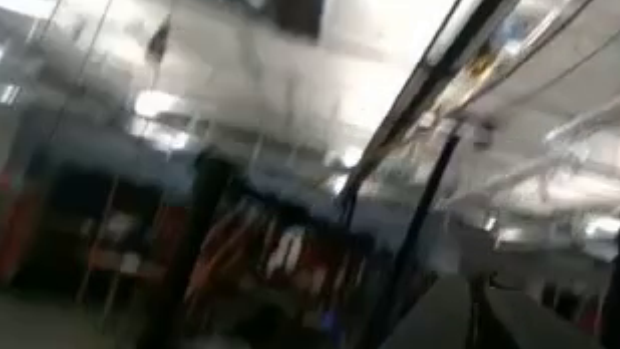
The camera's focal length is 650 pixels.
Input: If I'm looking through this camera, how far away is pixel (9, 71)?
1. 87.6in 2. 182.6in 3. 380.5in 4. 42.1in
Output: 2. 182.6in
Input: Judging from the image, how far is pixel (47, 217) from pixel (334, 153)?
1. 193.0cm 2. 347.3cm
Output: 1. 193.0cm
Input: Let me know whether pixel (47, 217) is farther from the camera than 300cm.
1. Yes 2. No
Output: 1. Yes
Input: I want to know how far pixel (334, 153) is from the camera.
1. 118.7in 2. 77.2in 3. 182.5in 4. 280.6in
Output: 3. 182.5in
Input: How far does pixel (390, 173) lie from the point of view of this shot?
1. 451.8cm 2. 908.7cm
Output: 1. 451.8cm
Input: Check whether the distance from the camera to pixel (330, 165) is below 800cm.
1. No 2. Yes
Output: 2. Yes
